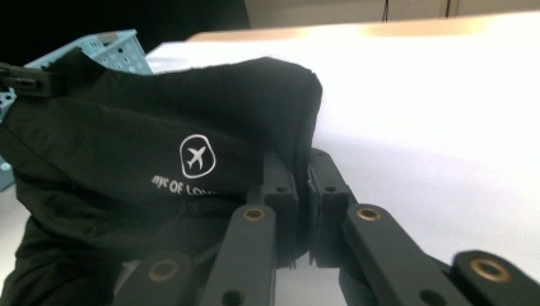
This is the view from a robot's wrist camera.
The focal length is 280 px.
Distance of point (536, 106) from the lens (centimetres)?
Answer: 21.2 centimetres
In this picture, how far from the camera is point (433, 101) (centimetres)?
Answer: 24.9 centimetres
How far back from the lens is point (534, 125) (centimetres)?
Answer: 20.0 centimetres
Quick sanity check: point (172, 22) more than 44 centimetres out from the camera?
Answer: Yes
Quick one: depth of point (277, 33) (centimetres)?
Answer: 53.1 centimetres
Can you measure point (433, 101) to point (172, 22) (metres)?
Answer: 1.077 metres
